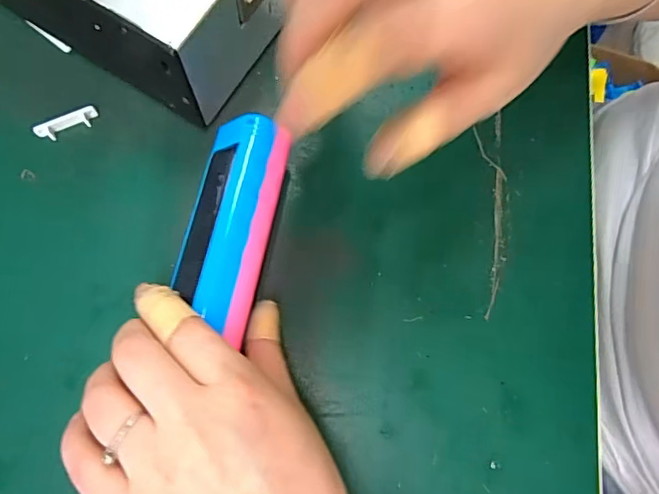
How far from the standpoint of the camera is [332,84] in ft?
0.518

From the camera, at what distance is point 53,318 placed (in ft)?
0.857

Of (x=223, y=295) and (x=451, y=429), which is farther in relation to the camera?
(x=451, y=429)

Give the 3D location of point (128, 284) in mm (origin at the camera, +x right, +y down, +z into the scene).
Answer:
(-113, 21, 268)

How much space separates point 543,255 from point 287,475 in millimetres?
193

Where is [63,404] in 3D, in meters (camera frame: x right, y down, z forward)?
(-0.141, 0.083, 0.250)

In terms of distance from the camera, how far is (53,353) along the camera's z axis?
0.256 meters

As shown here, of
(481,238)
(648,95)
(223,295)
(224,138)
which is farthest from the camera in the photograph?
(648,95)

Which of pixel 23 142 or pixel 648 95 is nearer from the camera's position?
pixel 23 142

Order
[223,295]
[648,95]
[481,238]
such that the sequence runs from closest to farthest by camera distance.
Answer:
[223,295], [481,238], [648,95]

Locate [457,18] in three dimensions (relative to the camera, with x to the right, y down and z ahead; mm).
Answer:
(41, -74, 160)

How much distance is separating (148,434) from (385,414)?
130mm

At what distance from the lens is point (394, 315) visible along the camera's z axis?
0.279 m

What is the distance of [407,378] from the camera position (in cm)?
27.0

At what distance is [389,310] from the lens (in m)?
0.280

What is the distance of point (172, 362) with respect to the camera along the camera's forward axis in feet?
0.638

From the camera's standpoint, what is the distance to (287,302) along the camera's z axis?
276 mm

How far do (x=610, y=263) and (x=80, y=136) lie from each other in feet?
1.113

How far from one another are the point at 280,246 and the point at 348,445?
11.4 centimetres

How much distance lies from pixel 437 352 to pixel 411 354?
0.014 m

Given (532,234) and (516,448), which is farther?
(532,234)

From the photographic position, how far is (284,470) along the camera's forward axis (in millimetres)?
185

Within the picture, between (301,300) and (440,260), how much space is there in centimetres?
8.4
